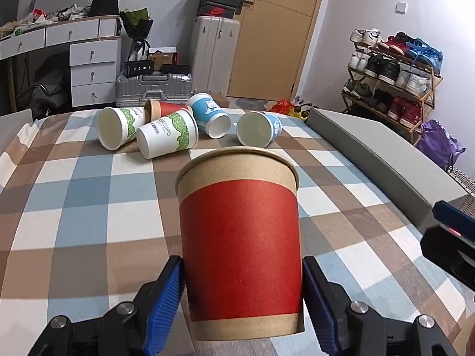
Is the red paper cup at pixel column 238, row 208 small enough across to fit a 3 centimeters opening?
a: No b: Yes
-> a
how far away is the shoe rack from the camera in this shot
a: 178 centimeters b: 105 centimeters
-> b
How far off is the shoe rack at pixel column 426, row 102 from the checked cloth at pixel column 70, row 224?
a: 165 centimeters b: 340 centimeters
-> a
